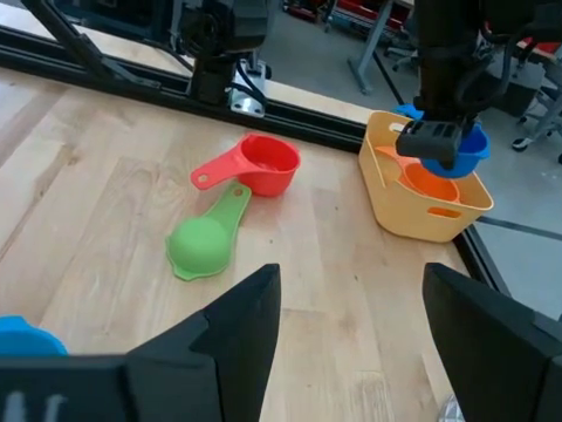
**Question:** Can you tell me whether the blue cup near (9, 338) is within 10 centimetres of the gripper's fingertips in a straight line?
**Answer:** No

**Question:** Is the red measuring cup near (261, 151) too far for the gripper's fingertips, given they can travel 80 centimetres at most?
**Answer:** No

